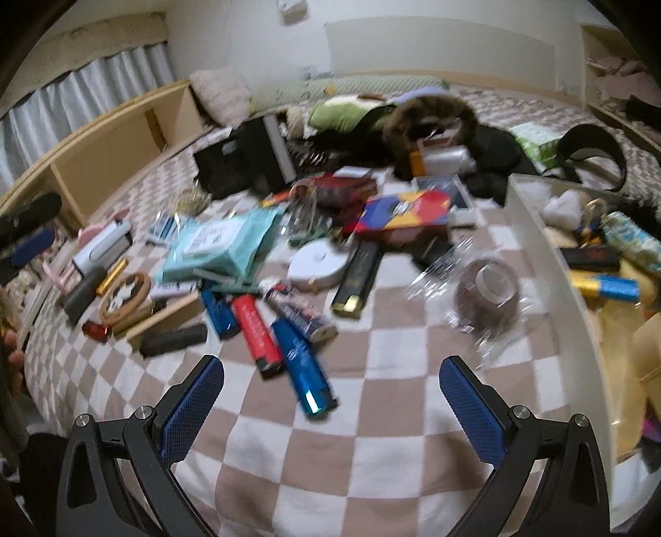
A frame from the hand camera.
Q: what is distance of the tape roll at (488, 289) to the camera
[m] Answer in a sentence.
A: The camera sees the tape roll at (488, 289) at a depth of 0.142 m.
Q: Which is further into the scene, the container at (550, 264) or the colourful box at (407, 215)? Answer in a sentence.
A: Ranking the container at (550, 264) and the colourful box at (407, 215) by depth, the farther comes out as the colourful box.
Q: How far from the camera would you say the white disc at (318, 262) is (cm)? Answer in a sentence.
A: From the lens, the white disc at (318, 262) is about 21.8 cm away.
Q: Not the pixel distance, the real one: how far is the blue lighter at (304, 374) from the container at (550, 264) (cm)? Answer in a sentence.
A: The estimated distance from the container at (550, 264) to the blue lighter at (304, 374) is 19.3 cm.
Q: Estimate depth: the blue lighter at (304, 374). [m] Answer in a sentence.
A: In camera coordinates, the blue lighter at (304, 374) has a depth of 0.152 m.
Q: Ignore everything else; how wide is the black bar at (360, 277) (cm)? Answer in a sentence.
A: The physical width of the black bar at (360, 277) comes out to 2.5 cm.
